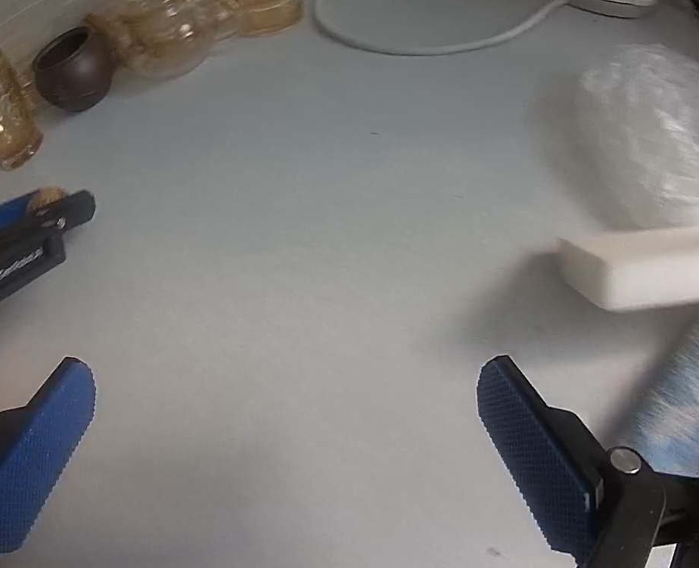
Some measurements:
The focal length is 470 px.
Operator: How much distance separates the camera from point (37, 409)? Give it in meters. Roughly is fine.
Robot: 0.08 m
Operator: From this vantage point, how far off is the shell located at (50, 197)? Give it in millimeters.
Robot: 222 mm
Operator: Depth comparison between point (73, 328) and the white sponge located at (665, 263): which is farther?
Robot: point (73, 328)
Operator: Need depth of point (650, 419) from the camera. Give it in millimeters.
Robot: 160 mm
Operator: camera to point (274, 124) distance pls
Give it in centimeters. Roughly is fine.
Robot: 29 cm
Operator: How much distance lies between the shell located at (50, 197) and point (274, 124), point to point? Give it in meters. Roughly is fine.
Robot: 0.15 m
